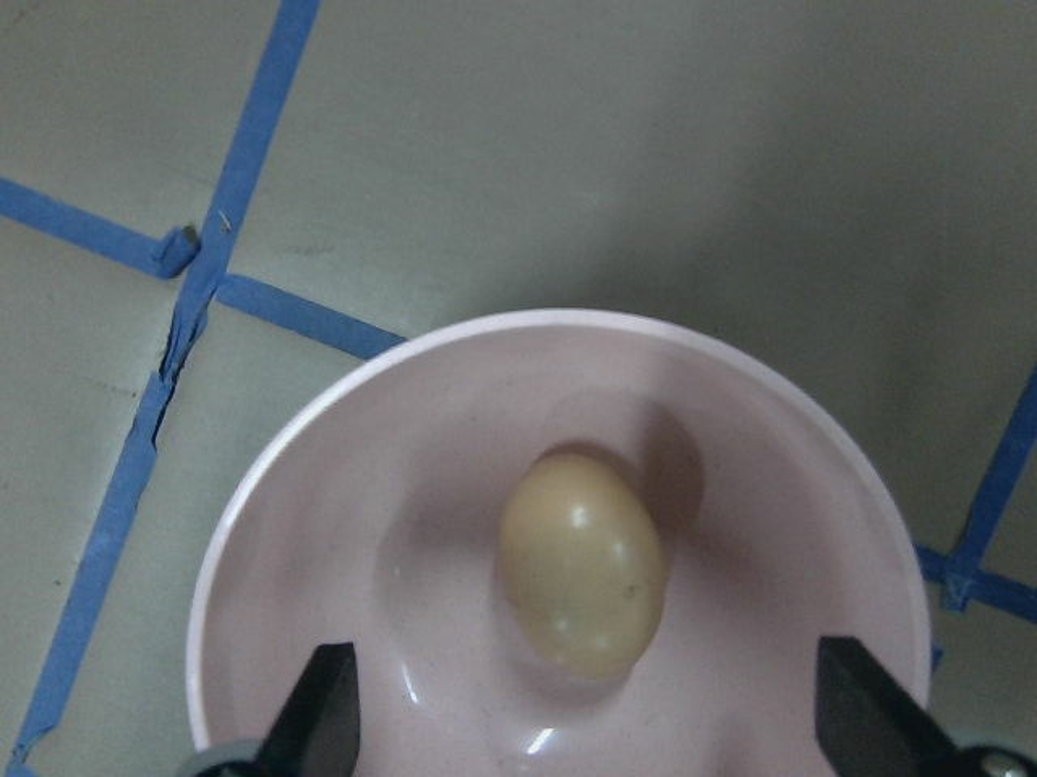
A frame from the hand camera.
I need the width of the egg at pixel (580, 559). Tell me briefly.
About 4.1 centimetres, judging by the image.

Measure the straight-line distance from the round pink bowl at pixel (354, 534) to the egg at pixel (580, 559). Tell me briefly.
approx 6.1 centimetres

